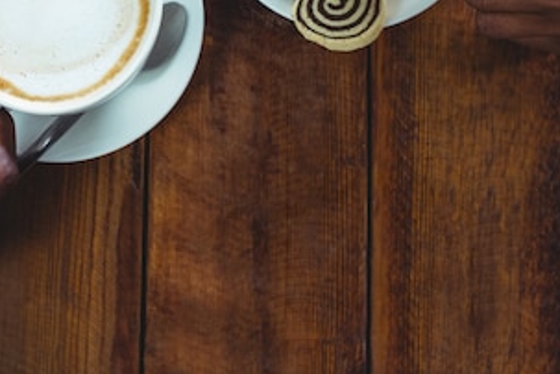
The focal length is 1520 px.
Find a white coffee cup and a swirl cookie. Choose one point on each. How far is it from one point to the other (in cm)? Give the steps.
White coffee cup: pixel (48, 6), depth ≈ 76.9 cm
Swirl cookie: pixel (339, 13), depth ≈ 78.1 cm
Difference in the image plane ≈ 14.8 cm
Depth difference = 78.1 - 76.9 = 1.2 cm
Total distance = √(difference in the image plane² + depth difference²) = √(14.8² + 1.2²) = 14.8 cm
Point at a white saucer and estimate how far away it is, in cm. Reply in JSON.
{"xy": [145, 86], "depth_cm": 80.0}
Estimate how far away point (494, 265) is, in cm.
84.6
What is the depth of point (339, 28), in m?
0.780
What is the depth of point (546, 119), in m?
0.852
